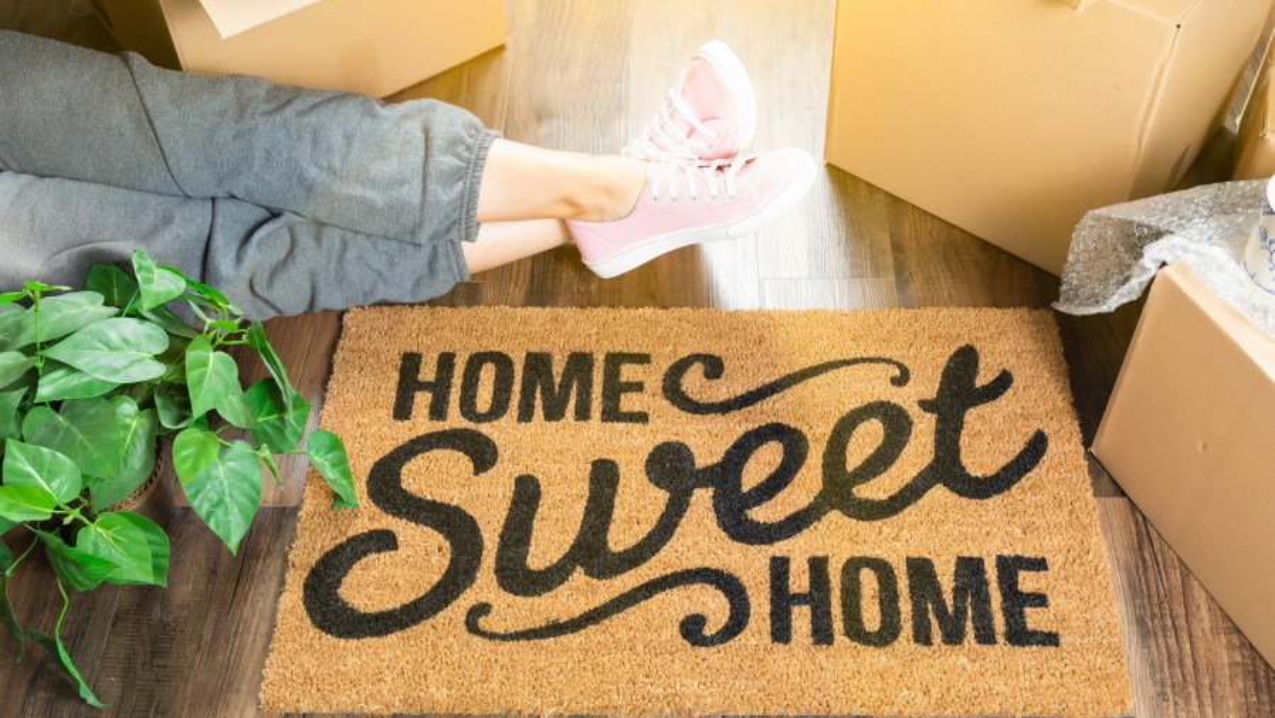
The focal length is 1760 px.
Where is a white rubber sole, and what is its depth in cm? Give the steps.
Location: (715, 233)
Edge pixels: (596, 273), (811, 185)
Size in the image = √((811 − 596)² + (273 − 185)²) = 232 px
Actual size ≈ 24.0 cm
Depth = focal length × actual size / size in the image = 1760 × 24.0 / 232 = 182.1 cm
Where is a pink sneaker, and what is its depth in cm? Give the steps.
Location: (695, 206)
Edge pixels: (582, 251), (811, 163)
Size in the image = √((811 − 582)² + (251 − 163)²) = 245 px
Actual size ≈ 25.0 cm
Depth = focal length × actual size / size in the image = 1760 × 25.0 / 245 = 179.6 cm
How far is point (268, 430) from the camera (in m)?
1.65
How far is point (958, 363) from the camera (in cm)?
180.8
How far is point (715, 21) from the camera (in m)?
2.20
